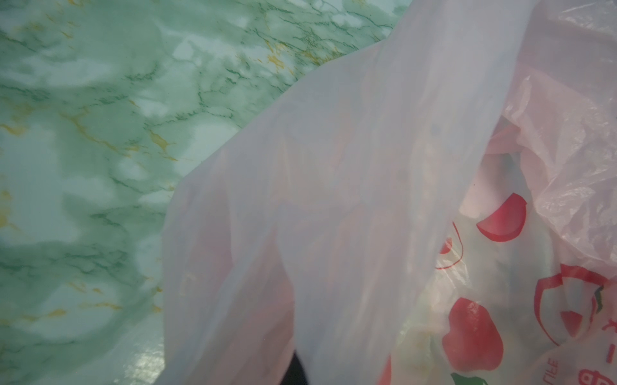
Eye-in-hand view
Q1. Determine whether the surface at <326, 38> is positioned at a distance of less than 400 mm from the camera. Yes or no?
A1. Yes.

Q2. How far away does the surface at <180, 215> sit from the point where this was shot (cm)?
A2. About 12.5 cm.

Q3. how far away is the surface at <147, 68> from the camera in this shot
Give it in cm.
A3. About 13.6 cm.

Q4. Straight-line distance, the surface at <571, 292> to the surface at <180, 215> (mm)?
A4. About 307 mm.

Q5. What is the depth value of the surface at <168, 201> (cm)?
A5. About 12.6 cm.

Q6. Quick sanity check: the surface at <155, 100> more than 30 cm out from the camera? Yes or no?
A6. No.

